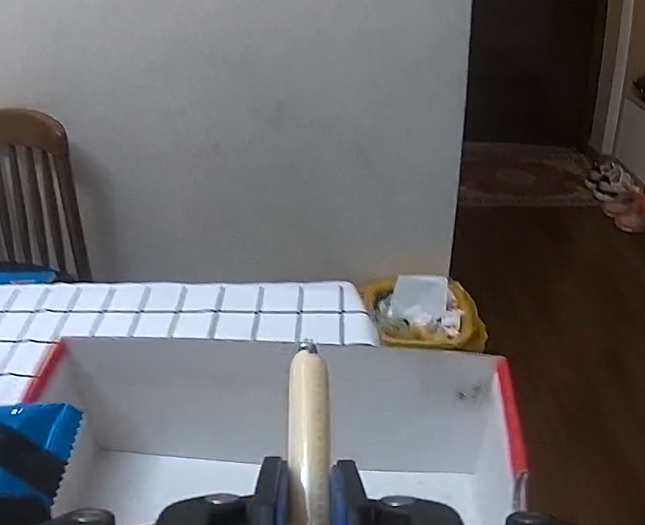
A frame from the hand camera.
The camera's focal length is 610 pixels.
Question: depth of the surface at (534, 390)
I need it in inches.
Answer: The surface at (534, 390) has a depth from the camera of 55.0 inches.

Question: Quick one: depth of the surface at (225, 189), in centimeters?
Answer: The range from the camera to the surface at (225, 189) is 116.9 centimeters.

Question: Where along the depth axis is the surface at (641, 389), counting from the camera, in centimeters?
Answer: The camera is separated from the surface at (641, 389) by 137.9 centimeters.

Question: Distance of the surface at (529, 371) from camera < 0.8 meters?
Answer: no

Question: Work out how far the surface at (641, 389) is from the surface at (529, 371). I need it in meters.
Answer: Taking depth into account, the surface at (641, 389) and the surface at (529, 371) are 0.307 meters apart.

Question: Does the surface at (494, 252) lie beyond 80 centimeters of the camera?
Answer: yes

